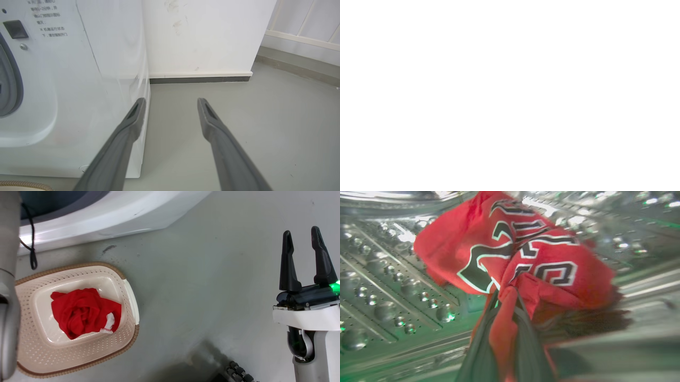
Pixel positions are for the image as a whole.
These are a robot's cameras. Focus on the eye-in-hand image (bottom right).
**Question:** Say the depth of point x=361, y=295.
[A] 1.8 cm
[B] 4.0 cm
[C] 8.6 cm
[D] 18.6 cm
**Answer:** [D]

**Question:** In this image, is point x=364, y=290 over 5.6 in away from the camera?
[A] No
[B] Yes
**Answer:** [B]

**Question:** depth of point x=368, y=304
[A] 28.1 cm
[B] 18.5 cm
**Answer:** [B]

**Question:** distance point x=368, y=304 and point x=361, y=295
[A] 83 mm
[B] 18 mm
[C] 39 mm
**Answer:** [B]

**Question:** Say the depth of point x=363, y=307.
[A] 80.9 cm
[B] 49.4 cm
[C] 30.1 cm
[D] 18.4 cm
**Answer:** [D]

